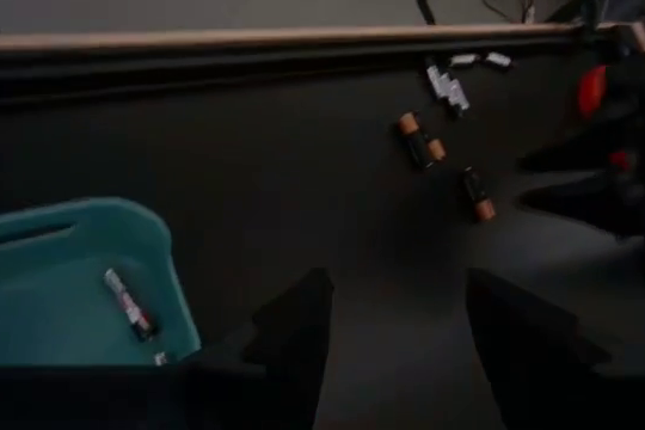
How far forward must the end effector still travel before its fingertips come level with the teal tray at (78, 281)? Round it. ~3 in
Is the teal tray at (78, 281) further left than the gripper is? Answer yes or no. yes
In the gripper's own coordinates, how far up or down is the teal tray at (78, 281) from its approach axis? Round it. 2 in down
